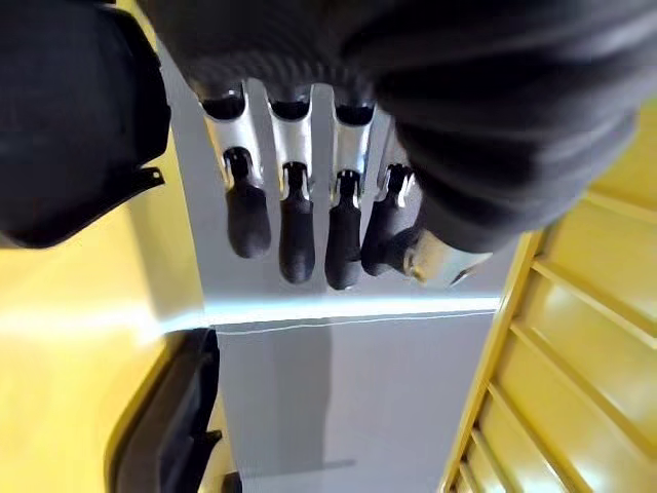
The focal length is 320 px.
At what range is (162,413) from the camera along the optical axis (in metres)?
0.342

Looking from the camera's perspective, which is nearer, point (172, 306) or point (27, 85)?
point (27, 85)

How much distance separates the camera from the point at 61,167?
0.210 metres

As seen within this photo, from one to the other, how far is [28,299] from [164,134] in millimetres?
241

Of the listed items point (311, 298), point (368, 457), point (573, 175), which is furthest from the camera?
point (368, 457)

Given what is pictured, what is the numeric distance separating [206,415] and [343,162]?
48.0cm

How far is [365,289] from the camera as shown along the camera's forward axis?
3.110ft

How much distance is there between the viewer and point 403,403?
115.3cm

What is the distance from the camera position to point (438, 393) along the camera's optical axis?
114.5 cm

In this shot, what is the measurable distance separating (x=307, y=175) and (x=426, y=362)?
1.041 metres

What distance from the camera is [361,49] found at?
0.049 meters

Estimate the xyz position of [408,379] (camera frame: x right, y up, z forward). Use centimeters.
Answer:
(25.0, -39.5, 110.7)

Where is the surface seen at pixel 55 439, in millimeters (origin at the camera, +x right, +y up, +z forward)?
(-186, -116, 213)

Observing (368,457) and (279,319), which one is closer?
(279,319)

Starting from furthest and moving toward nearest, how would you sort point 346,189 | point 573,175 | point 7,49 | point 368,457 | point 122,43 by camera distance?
point 368,457
point 122,43
point 7,49
point 346,189
point 573,175

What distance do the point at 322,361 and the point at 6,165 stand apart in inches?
38.26

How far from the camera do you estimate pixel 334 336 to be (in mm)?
1017

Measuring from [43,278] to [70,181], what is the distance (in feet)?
0.223

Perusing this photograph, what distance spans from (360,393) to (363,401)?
3.7cm

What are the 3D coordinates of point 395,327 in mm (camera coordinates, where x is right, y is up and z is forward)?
(190, -196, 1011)

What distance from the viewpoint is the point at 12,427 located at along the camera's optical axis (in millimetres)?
176

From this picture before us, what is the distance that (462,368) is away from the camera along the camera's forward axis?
43.41 inches

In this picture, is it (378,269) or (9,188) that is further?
(9,188)
